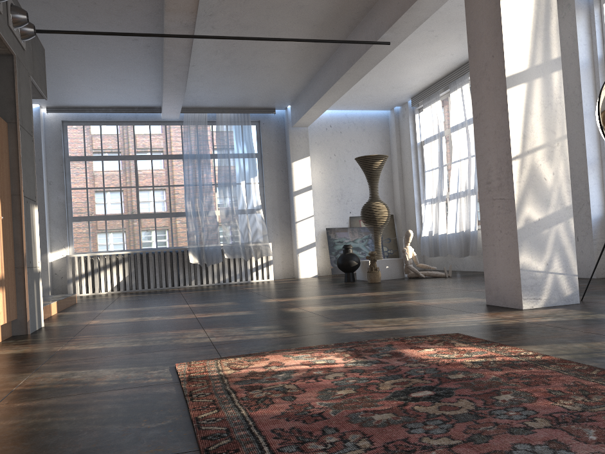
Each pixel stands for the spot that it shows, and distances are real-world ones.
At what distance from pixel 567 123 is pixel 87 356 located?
689 cm

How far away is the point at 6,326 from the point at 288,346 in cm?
308

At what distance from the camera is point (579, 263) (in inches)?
305

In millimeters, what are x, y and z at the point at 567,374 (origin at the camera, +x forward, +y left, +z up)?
(2453, -1166, -649)

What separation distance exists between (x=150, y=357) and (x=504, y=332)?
7.63ft

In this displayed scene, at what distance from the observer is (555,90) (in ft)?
16.4

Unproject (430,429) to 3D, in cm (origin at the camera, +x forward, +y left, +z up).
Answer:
(184, -42, -66)

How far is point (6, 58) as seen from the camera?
18.6ft

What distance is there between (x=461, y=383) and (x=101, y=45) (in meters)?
8.23

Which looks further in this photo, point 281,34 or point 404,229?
point 404,229

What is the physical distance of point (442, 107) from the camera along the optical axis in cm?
1225

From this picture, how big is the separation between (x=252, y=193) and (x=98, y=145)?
346 cm

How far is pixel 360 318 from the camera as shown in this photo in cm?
496

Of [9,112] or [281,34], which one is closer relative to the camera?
[9,112]

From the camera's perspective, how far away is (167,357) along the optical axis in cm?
369

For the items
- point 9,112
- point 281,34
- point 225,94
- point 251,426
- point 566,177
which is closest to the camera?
point 251,426

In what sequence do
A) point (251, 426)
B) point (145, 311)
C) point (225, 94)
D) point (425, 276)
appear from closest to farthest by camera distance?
point (251, 426)
point (145, 311)
point (425, 276)
point (225, 94)

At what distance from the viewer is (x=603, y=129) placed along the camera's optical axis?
4363 mm

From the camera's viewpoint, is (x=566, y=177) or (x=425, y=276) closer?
(x=566, y=177)

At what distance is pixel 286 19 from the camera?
8263 millimetres

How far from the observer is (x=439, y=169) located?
1206 cm

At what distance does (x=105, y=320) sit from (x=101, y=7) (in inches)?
162

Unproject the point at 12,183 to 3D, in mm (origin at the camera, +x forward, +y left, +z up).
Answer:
(5611, 2792, 417)
